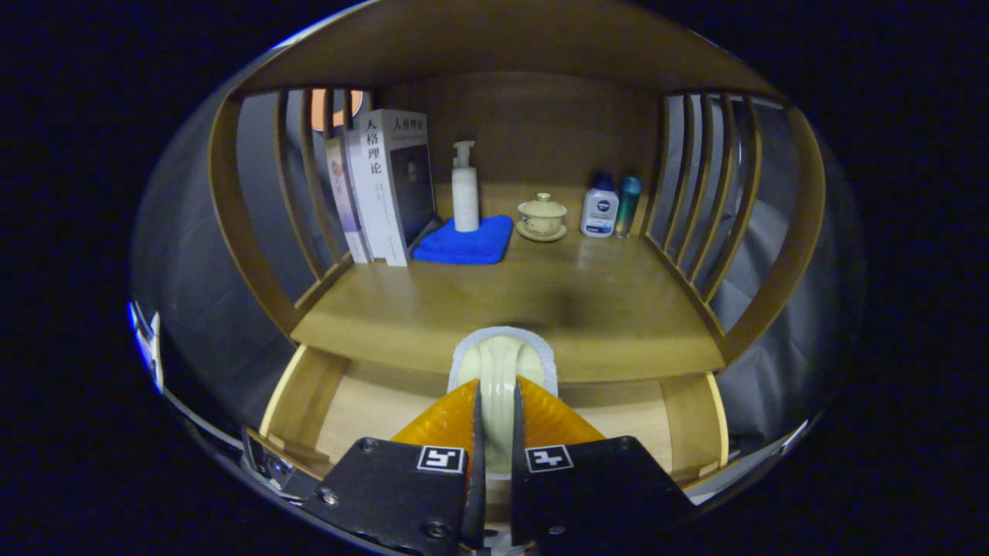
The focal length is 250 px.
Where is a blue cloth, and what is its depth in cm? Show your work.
Pixel: (454, 248)
Endpoints: (420, 244), (509, 238)
Size in the image = √((509 − 420)² + (244 − 238)²) = 89 px
Real size ≈ 14.1 cm
Distance = focal length × real size ÷ size in the image = 250 × 14.1 ÷ 89 = 39.6 cm
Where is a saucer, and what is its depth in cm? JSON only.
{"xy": [520, 226], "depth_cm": 43.7}
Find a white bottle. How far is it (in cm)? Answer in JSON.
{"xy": [599, 199], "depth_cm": 39.4}
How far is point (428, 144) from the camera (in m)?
0.369
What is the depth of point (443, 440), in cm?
7.4
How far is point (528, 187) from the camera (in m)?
0.430
